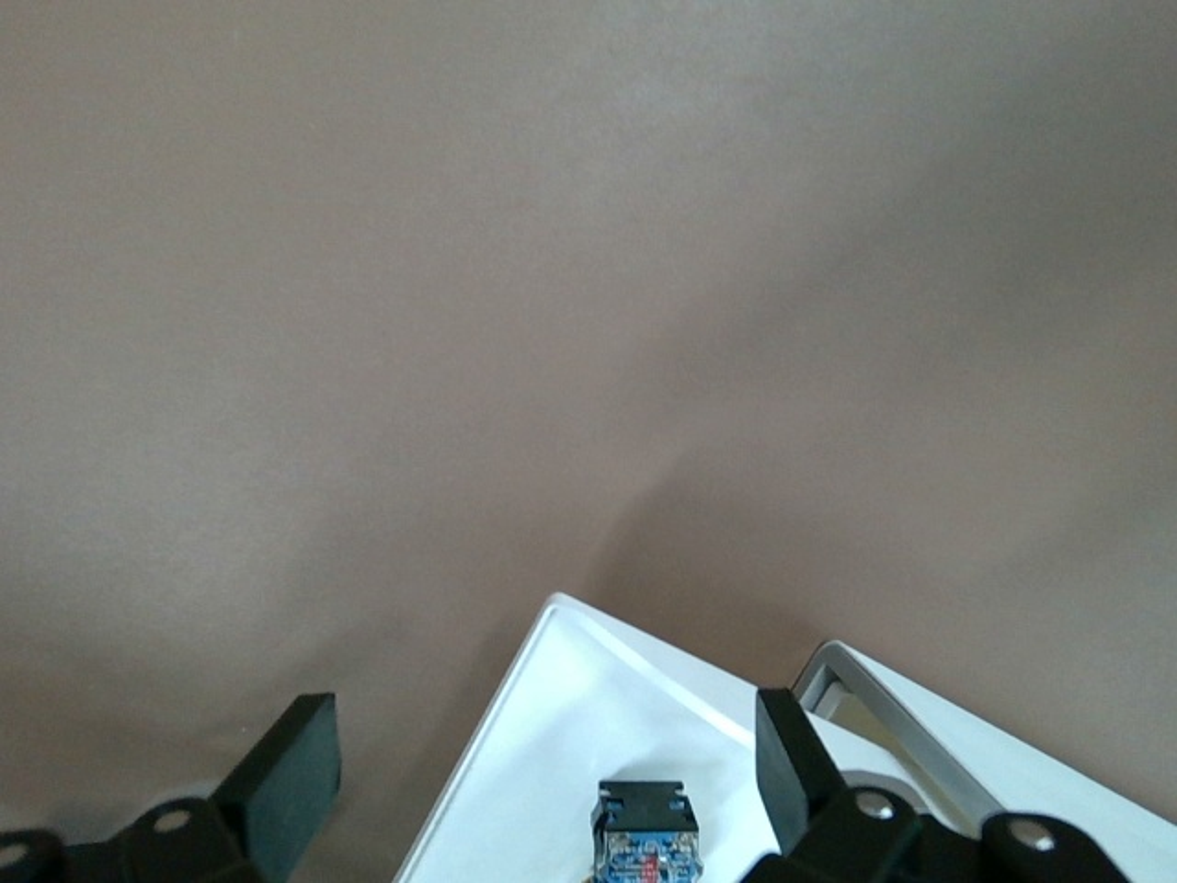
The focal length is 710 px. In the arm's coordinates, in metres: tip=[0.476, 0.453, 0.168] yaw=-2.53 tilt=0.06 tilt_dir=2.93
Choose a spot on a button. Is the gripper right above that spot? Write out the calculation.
Button: at (644, 830)
Going straight down, the gripper lands at: (551, 515)
Gap right in the image ≈ 0.031 m
Gap up in the image ≈ -0.081 m
Image right, in the arm's axes = (cos(yaw), sin(yaw)) = (cos(-2.53), sin(-2.53)) = (-0.819, -0.574)
Image up, in the arm's axes = (-sin(yaw), cos(yaw)) = (0.574, -0.819)
Move = gap right × image right + gap up × image up = 0.031 × (-0.819, -0.574) + (-0.081) × (0.574, -0.819) = (-0.072, 0.049) m
Goal = tip + move = (0.476, 0.453) + (-0.072, 0.049) = (0.404, 0.502) m
Distance to move = √((-0.072)² + 0.049²) = 0.087 m
Lined up (within 0.02 m)? 0.087 ≥ 0.02, so no
